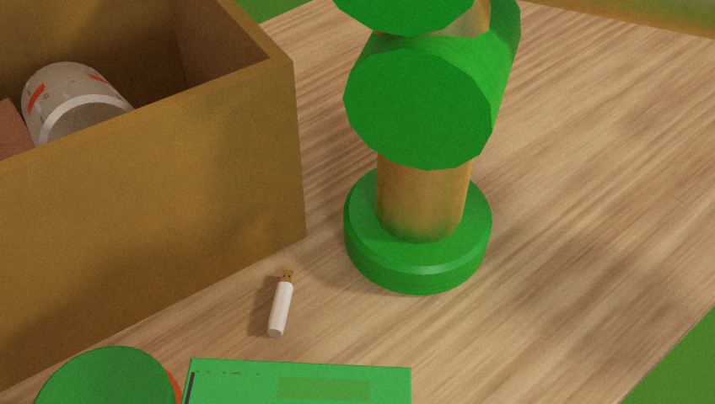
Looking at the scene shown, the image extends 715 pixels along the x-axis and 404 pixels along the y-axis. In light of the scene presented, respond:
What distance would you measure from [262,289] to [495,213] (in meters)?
0.197

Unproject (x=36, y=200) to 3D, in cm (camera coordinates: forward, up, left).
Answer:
(34.7, 0.1, 17.0)

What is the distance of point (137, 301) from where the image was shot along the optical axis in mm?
448

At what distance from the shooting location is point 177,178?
394 mm

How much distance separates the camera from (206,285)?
0.481 m

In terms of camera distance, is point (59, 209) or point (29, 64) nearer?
point (59, 209)

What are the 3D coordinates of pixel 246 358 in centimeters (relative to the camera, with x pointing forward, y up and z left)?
(44.7, -10.7, 7.6)

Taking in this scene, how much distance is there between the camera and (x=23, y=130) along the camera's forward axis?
46.2 cm

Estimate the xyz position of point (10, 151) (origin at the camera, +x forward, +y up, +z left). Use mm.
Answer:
(450, 34, 238)

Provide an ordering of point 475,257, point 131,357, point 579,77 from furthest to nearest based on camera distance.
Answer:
point 579,77 > point 475,257 > point 131,357

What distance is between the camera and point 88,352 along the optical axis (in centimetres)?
34.4

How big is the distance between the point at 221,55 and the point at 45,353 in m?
0.234

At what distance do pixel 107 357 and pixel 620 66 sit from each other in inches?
21.68

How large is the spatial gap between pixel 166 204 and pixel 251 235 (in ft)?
0.274

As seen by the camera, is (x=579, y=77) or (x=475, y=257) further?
(x=579, y=77)

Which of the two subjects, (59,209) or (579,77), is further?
(579,77)

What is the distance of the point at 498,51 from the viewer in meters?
0.359

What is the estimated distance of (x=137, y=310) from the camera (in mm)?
455

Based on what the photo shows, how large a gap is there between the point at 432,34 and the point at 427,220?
0.148 m

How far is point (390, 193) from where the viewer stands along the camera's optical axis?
17.37 inches

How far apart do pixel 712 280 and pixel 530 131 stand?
0.194m

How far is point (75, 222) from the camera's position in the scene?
0.371 metres

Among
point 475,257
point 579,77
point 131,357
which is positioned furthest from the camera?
point 579,77
